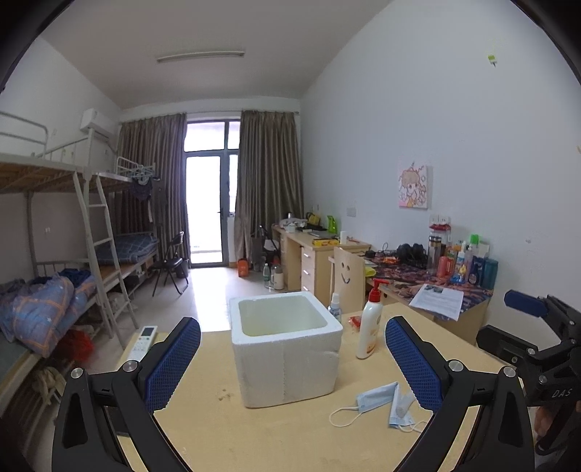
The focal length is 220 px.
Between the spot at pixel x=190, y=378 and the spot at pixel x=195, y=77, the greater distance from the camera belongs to the spot at pixel x=195, y=77.
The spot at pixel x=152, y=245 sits 295 cm from the camera.
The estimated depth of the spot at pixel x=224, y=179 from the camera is 359 cm.
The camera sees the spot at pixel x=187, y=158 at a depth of 333 cm.
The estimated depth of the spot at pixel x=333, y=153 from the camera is 257 cm.
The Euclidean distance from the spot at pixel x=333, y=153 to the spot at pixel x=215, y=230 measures 235 cm.
